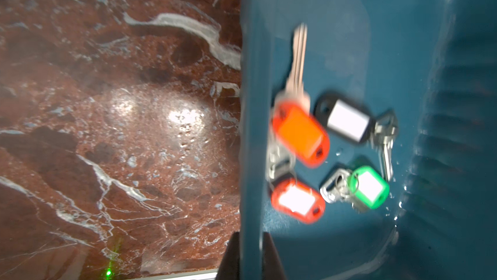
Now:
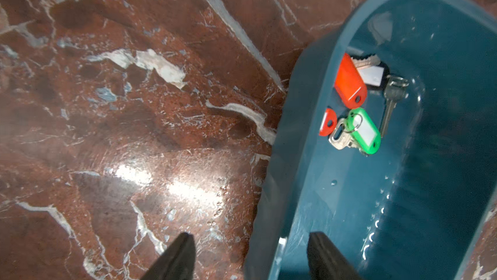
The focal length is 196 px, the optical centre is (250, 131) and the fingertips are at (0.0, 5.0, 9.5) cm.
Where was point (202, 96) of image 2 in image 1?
[114, 7]
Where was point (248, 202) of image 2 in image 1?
[218, 139]
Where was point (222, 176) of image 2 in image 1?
[179, 115]
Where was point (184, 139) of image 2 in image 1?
[113, 75]
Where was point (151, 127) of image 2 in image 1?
[60, 65]
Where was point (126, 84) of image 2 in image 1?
out of view
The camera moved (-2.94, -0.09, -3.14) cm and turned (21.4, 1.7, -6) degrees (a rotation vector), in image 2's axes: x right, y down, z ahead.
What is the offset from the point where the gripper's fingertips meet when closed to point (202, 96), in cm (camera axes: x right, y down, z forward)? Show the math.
In image 1: (114, 7)
Lens distortion: small
Corrected for the turn = (114, 7) rotated by (-21.4, -1.7, 6) degrees = (135, 81)
Parallax in x = 135 - 202 = -67 px
Pixels from centre = 135 - 250 = -115 px
Depth = (focal length * move right - pixels from centre * move ahead) / parallax = (196 * (-2.94) - (-115) * (-3.14)) / (-67) = (-576.24 - 361.1) / (-67) = -937.34 / (-67) = 14.0 cm
Right of the camera = (x - centre x) * depth / focal length = (202 - 250) * 14.0 / 196 = -3.4 cm
Down from the camera = (y - centre y) * depth / focal length = (96 - 131) * 14.0 / 196 = -2.5 cm
Offset = (right, down, depth) - fingertips = (-3.4, -2.5, 14.0) - (0.0, 5.0, 9.5) = (-3.4, -7.5, 4.5) cm
Is that point where the fingertips would close? no
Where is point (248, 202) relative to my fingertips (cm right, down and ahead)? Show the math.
In image 1: (218, 139)
Lens distortion: small
Corrected for the turn = (218, 139) rotated by (-21.4, -1.7, 6) degrees = (204, 213)
Parallax in x = 204 - 248 = -44 px
Pixels from centre = 204 - 250 = -46 px
Depth = (focal length * move right - pixels from centre * move ahead) / parallax = (196 * (-2.94) - (-46) * (-3.14)) / (-44) = (-576.24 - 144.44) / (-44) = -720.68 / (-44) = 16.4 cm
Right of the camera: about -0.2 cm
Down from the camera: about 5.6 cm
Offset = (right, down, depth) - fingertips = (-0.2, 5.6, 16.4) - (0.0, 5.0, 9.5) = (-0.2, 0.6, 6.9) cm
Is that point where the fingertips would close? no
